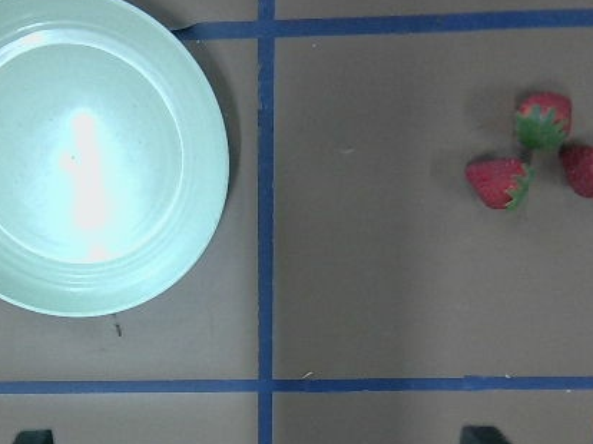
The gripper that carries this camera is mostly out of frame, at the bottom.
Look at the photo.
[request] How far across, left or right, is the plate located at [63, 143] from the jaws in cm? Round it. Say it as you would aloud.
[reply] Left by eleven centimetres.
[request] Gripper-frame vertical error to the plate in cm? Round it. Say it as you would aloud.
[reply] Up by seven centimetres.
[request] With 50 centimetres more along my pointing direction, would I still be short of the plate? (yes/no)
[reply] No.
